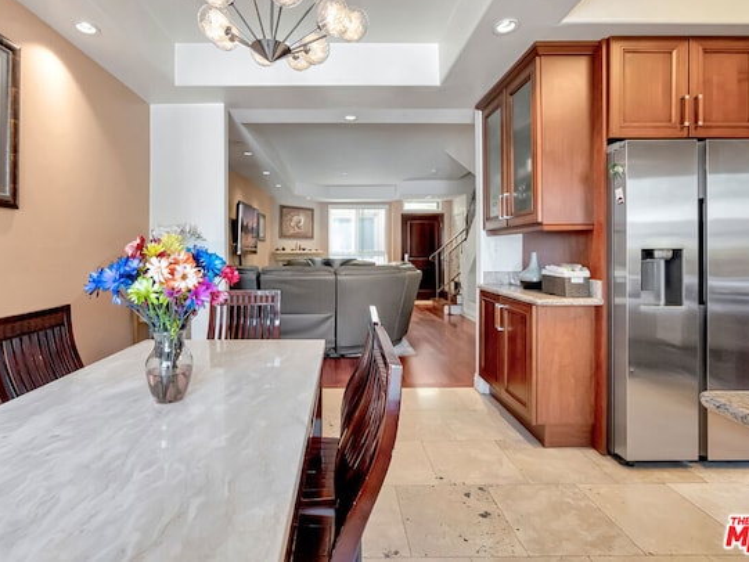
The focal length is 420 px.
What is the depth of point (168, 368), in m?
1.188
